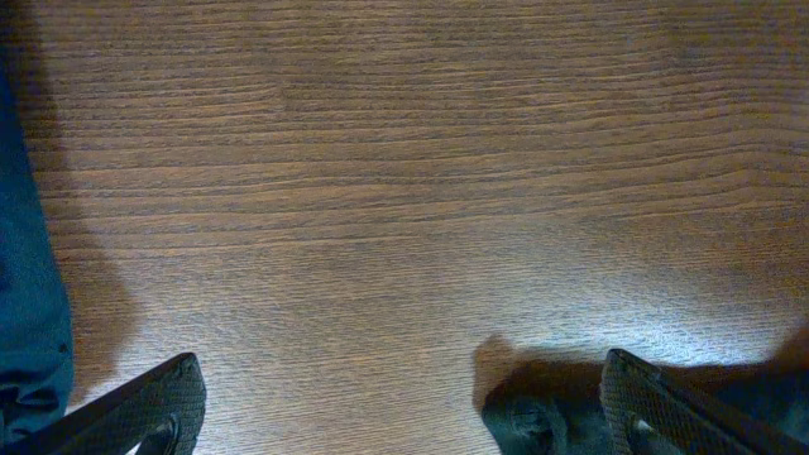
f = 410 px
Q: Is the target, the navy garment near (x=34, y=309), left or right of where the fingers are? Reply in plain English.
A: Pretty sure it's left.
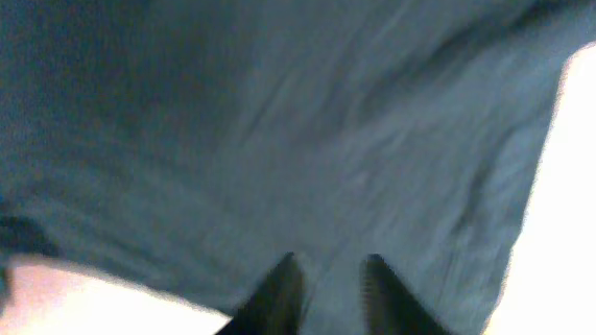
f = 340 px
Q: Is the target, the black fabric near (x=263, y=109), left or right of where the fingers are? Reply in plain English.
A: Pretty sure it's left.
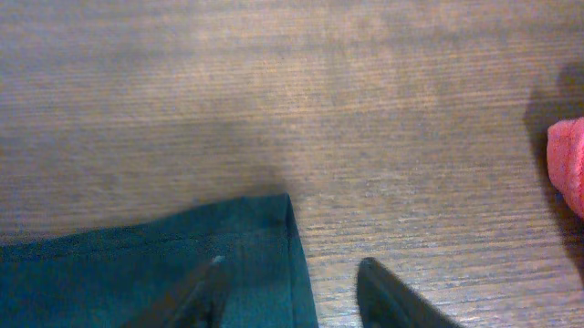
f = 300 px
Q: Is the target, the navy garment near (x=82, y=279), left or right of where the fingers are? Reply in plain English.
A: Pretty sure it's left.
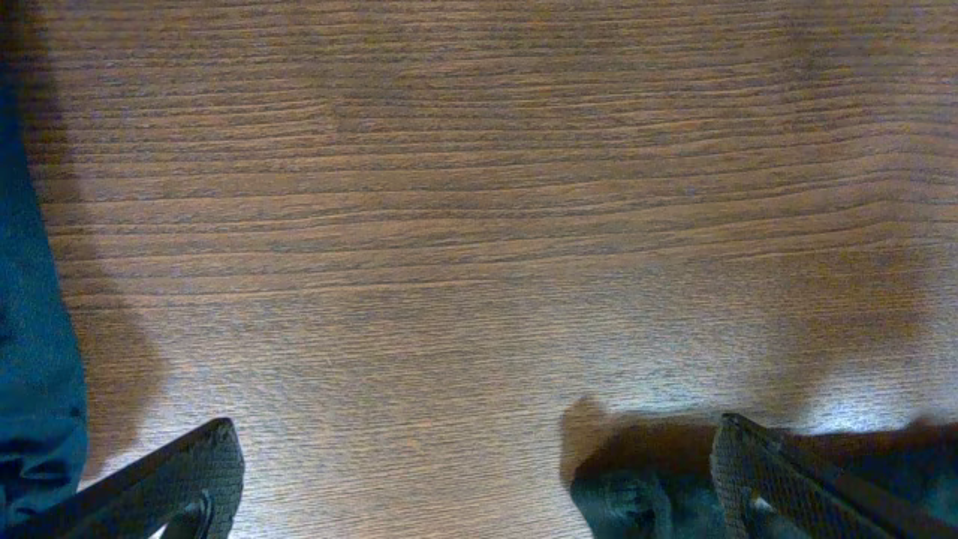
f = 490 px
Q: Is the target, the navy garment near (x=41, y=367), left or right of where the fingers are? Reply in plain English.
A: Pretty sure it's left.
